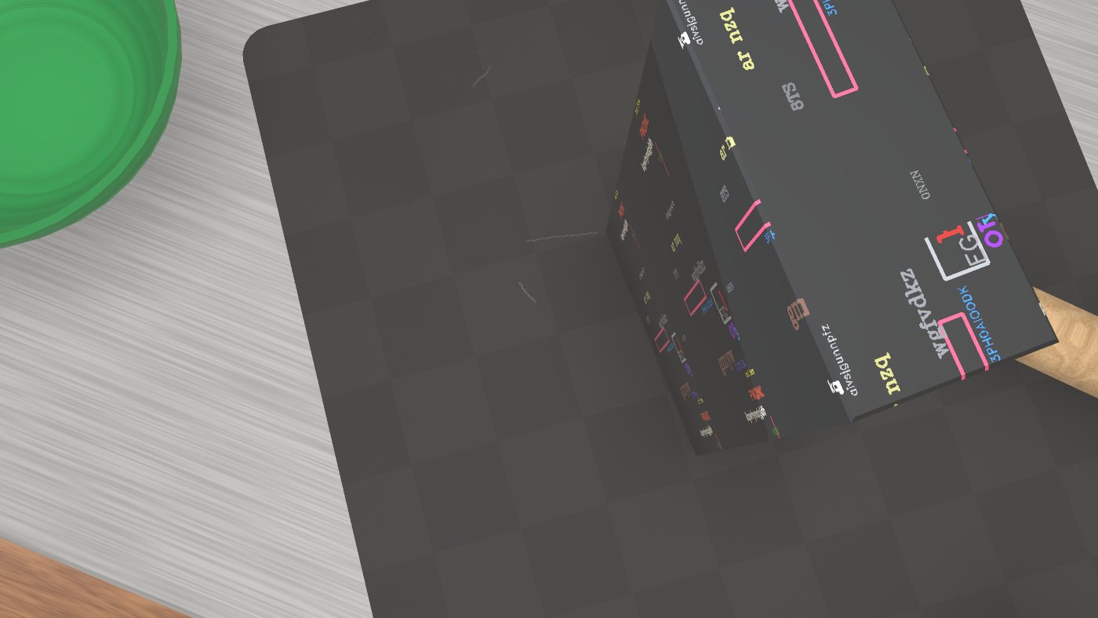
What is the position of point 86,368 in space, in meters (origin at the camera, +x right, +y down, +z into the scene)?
(-0.163, 0.021, 0.329)

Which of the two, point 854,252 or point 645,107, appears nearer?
point 854,252

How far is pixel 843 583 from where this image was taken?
316mm

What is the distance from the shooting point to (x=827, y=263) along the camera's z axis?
0.536 ft

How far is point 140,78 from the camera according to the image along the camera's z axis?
34.2 cm

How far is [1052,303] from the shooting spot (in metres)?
0.310

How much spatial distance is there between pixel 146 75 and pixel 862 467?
29.3 cm

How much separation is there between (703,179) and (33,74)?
0.278m

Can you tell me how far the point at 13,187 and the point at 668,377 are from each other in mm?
245

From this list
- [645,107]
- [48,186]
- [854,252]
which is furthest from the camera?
[48,186]

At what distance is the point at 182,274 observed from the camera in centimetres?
33.6

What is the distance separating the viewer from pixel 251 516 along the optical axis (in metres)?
0.320

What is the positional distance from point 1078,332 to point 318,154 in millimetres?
270

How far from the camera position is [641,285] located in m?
0.308

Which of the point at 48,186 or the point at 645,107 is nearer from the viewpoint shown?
the point at 645,107

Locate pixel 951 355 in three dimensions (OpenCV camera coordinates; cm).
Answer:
(6.9, 0.8, 16.0)

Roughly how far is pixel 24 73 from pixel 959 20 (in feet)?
1.156

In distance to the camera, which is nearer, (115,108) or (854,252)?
(854,252)

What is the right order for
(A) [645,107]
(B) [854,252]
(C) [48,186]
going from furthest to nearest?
(C) [48,186] → (A) [645,107] → (B) [854,252]

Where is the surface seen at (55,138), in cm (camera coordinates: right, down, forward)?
(-18.1, -6.3, 34.1)

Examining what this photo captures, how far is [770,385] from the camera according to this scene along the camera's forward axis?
0.654ft

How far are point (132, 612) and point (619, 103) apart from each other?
0.864m

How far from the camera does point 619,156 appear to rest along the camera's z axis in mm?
344
